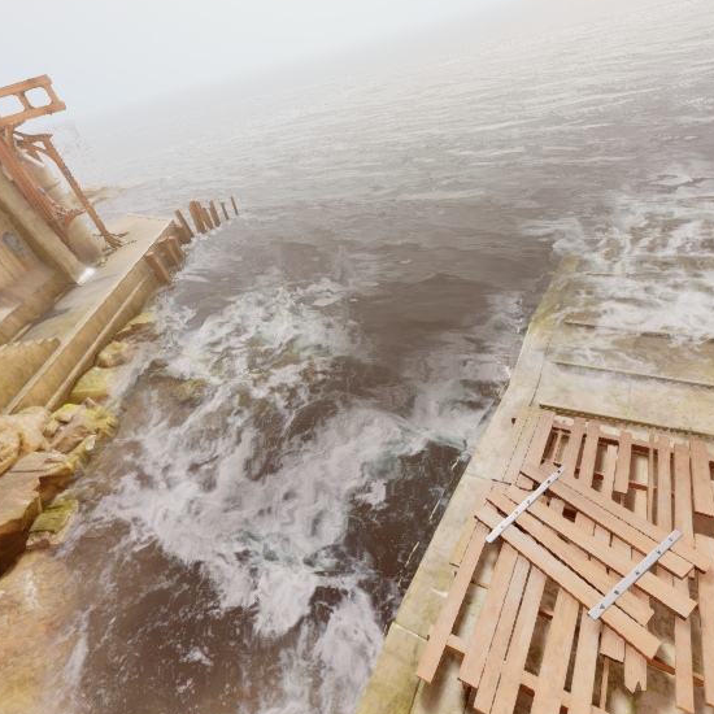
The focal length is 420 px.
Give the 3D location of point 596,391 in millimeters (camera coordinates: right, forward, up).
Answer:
(5041, 8497, -719)

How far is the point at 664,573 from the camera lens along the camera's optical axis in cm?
508

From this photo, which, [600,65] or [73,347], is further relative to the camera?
[600,65]

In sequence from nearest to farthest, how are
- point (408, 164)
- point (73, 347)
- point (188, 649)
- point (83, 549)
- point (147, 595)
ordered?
point (188, 649)
point (147, 595)
point (83, 549)
point (73, 347)
point (408, 164)

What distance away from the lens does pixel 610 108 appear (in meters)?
28.7

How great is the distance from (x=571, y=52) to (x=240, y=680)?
7287 centimetres

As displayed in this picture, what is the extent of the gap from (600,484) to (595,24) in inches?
4088

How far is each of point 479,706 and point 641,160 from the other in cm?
2453

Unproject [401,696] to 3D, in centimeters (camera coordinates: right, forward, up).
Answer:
(56, 510, -416)

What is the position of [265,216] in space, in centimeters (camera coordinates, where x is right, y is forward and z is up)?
(-596, 2757, 928)

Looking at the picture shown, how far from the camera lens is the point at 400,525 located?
27.0ft

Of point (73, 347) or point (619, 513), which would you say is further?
point (73, 347)

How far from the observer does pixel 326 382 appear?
11.8 meters

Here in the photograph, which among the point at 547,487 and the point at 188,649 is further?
the point at 188,649

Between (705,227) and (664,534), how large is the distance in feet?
41.2

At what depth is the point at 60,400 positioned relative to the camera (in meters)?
12.5

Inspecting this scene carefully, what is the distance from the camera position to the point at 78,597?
8.06m

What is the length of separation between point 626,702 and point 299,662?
14.8ft

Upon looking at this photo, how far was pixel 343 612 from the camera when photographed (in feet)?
23.6

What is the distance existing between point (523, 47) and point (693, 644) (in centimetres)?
9273

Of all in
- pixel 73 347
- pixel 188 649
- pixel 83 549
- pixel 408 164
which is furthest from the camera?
pixel 408 164

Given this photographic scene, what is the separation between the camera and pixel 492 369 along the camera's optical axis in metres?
10.7

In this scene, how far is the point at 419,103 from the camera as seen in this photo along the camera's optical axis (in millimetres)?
49481
